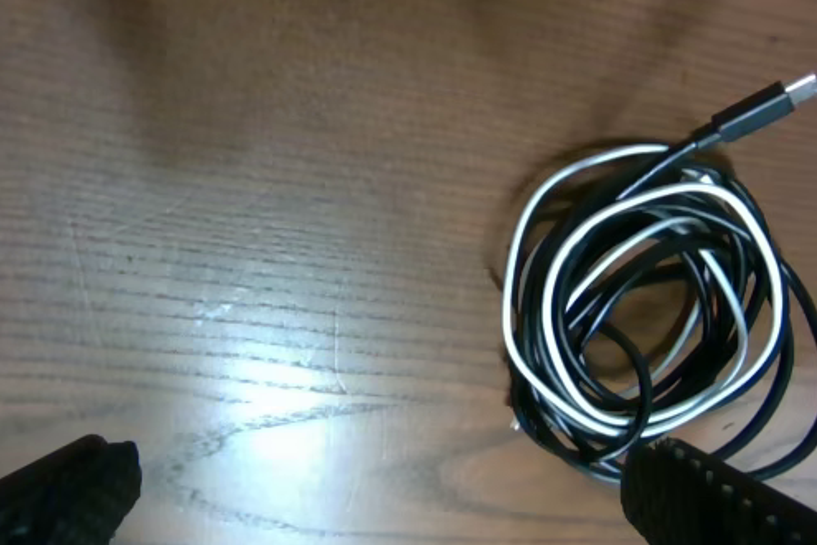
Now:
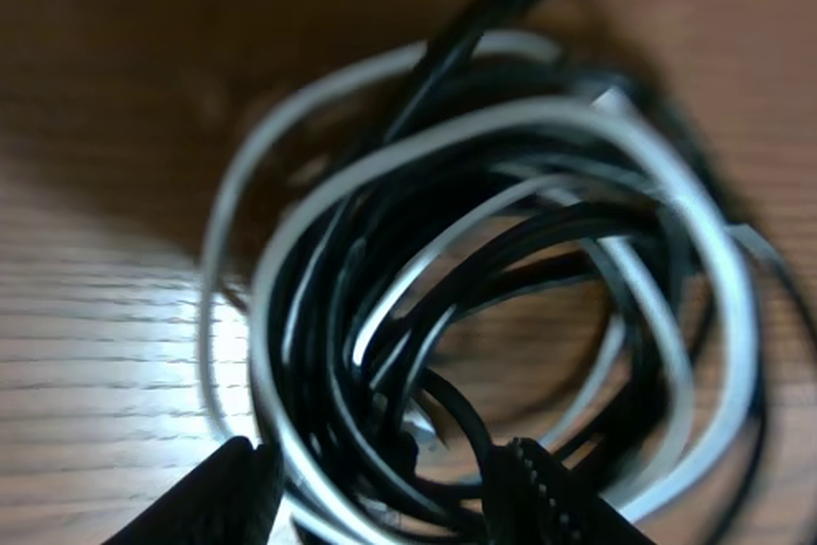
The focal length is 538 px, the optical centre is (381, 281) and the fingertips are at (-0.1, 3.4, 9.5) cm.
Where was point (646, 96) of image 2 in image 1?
[723, 179]
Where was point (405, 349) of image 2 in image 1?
[597, 308]
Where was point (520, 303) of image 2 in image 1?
[640, 293]
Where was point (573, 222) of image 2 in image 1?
[687, 241]
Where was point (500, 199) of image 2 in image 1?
[651, 229]
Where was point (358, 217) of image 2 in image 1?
[586, 234]
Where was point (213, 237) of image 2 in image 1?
[517, 239]
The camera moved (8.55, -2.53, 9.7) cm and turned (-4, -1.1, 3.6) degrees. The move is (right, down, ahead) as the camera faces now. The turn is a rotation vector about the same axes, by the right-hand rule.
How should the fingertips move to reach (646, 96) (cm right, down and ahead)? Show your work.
Same point in image 1: (723, 179)
Lens distortion: small
Without the rotation = (723, 179) rotated by (4, 1.1, -3.6) degrees = (735, 116)
Parallax in x = 735 - 646 = 89 px
Pixels from centre = 735 - 381 = 354 px
Depth = (focal length * move right - pixels from centre * move ahead) / parallax = (538 * 8.55 - 354 * 9.7) / 89 = (4599.9 - 3433.8) / 89 = 1166.1 / 89 = 13.1 cm
Right of the camera = (x - centre x) * depth / focal length = (646 - 381) * 13.1 / 538 = 6.5 cm
Down from the camera = (y - centre y) * depth / focal length = (96 - 281) * 13.1 / 538 = -4.5 cm
From the fingertips = (right, down, depth) - fingertips = (6.5, -4.5, 13.1) - (-0.1, 3.4, 9.5) = (6.6, -7.9, 3.6) cm
Between the fingers? no
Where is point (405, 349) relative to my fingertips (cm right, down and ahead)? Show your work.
Same point in image 1: (597, 308)
Lens distortion: small
Without the rotation = (597, 308) rotated by (4, 1.1, -3.6) degrees = (609, 256)
Parallax in x = 609 - 405 = 204 px
Pixels from centre = 609 - 381 = 228 px
Depth = (focal length * move right - pixels from centre * move ahead) / parallax = (538 * 8.55 - 228 * 9.7) / 204 = (4599.9 - 2211.6) / 204 = 2388.3 / 204 = 11.7 cm
Right of the camera = (x - centre x) * depth / focal length = (405 - 381) * 11.7 / 538 = 0.5 cm
Down from the camera = (y - centre y) * depth / focal length = (349 - 281) * 11.7 / 538 = 1.5 cm
From the fingertips = (right, down, depth) - fingertips = (0.5, 1.5, 11.7) - (-0.1, 3.4, 9.5) = (0.6, -1.9, 2.2) cm
Between the fingers? no
